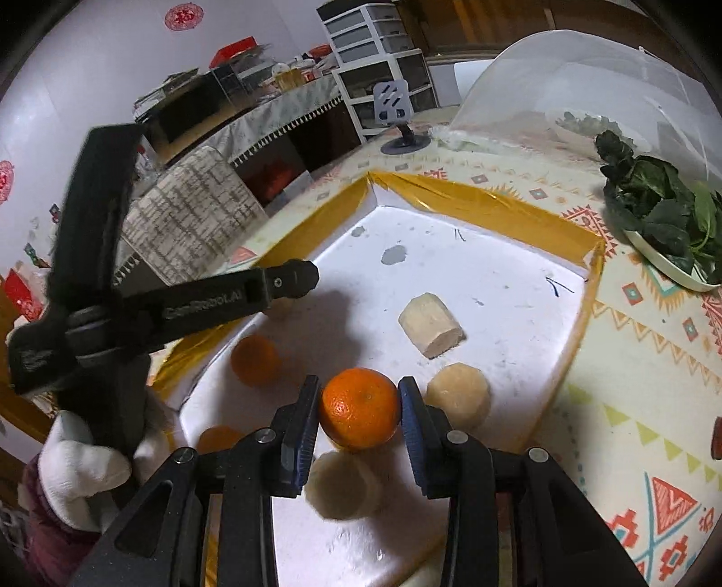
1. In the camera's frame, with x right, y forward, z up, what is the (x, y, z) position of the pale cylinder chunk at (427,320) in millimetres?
(40, 154, -5)
